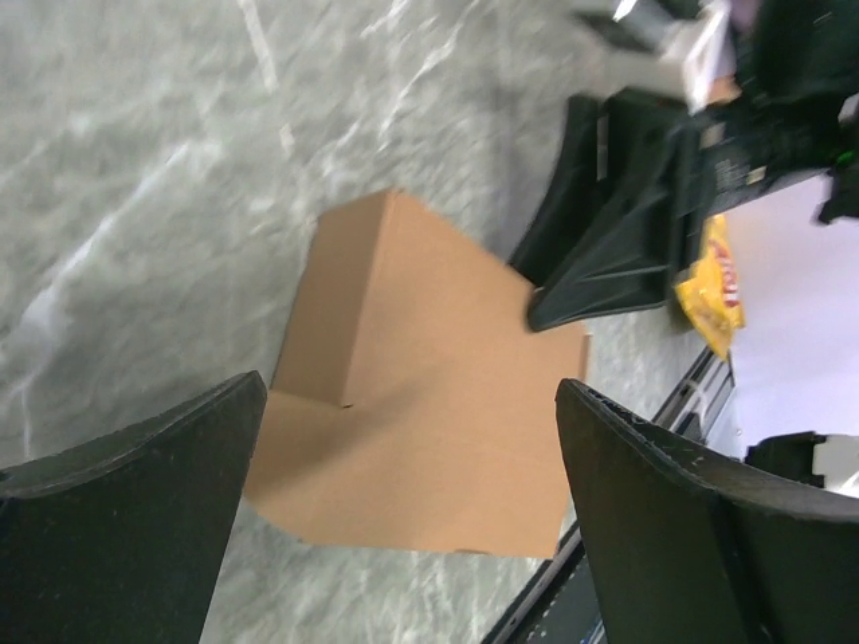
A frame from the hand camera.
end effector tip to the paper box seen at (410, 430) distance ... 7.2 cm
